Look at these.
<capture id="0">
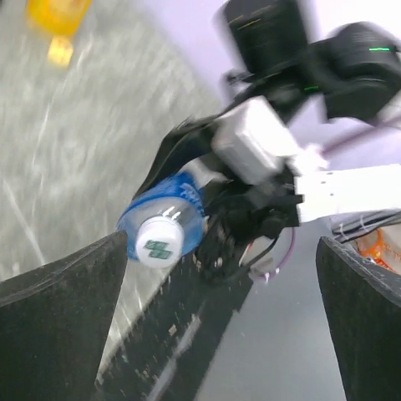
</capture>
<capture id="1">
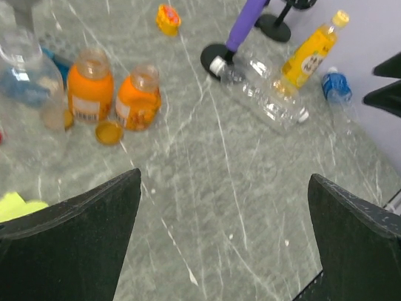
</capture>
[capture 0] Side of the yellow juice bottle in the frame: left.
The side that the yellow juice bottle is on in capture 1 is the right.
